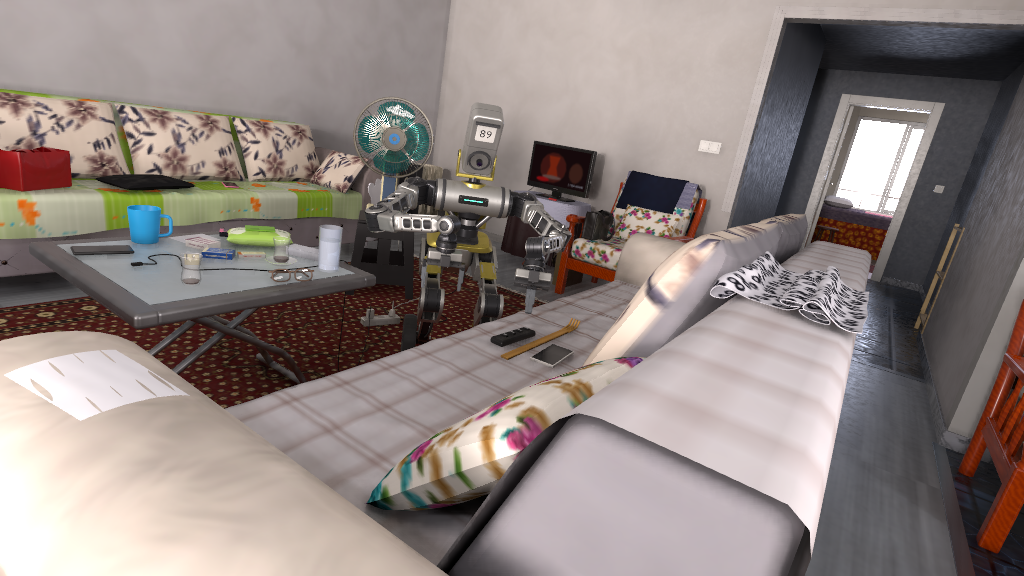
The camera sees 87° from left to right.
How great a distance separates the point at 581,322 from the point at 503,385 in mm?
627

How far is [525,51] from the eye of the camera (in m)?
4.846

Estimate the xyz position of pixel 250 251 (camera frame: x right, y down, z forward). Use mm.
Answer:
(-926, -129, 1913)

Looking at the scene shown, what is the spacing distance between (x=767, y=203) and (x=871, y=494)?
3.812 m

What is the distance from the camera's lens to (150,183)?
2781mm

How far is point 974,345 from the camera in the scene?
8.341 ft

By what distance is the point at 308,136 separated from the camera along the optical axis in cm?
397.3

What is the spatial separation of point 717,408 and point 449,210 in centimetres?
175.0

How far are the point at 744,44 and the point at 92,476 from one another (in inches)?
171.64

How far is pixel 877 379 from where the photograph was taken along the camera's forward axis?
127.71 inches

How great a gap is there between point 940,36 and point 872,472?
436.0 cm

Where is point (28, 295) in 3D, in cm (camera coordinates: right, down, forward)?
(-222.2, 3.4, 248.2)

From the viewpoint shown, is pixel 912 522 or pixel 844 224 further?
pixel 844 224

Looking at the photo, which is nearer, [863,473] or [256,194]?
[863,473]

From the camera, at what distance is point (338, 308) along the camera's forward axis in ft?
9.616

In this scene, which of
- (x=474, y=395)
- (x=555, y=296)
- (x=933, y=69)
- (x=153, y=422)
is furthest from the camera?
(x=933, y=69)

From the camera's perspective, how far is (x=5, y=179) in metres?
2.370

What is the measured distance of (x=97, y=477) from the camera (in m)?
0.534

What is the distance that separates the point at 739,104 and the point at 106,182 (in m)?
3.979

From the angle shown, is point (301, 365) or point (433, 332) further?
point (433, 332)

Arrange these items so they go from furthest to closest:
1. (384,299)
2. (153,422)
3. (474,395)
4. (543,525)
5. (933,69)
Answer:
(933,69), (384,299), (474,395), (153,422), (543,525)

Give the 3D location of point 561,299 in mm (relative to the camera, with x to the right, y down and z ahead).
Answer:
(195, 45, 2129)

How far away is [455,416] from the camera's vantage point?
1166mm
